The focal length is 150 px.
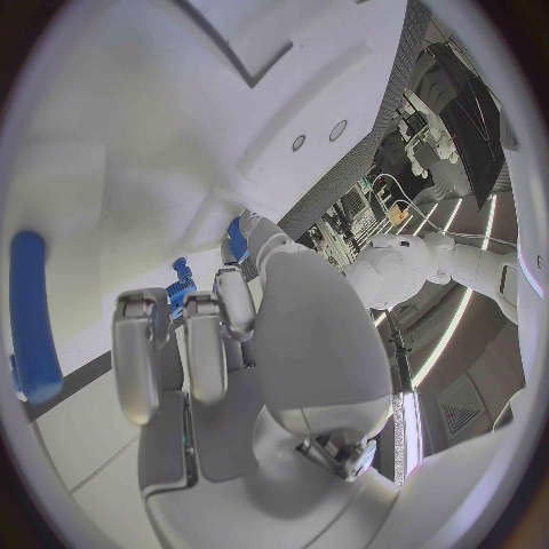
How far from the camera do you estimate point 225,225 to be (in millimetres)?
140

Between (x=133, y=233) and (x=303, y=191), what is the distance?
20.0 centimetres

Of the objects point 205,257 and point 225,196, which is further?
point 205,257

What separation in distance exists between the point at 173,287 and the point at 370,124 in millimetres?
297

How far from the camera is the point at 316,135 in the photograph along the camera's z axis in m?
0.10

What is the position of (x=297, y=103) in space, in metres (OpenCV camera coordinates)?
(0.017, -0.082, 0.070)

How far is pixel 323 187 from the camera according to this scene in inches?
10.68

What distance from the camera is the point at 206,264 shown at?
184mm

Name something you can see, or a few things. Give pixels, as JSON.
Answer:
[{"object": "board", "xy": [73, 206]}, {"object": "blue bar", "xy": [32, 316]}]

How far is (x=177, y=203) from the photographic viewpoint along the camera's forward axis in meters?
0.08

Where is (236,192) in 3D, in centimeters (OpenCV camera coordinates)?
(-2.5, -5.0, 11.1)

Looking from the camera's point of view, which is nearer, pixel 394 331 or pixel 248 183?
pixel 248 183

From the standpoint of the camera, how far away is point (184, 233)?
0.11 meters

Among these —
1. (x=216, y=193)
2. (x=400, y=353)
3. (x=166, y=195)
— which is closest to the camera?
(x=166, y=195)

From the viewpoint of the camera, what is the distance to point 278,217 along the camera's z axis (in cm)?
22.4

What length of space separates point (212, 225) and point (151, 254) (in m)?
0.05

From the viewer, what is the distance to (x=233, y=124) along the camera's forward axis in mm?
62

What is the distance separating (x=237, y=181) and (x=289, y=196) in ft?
0.33
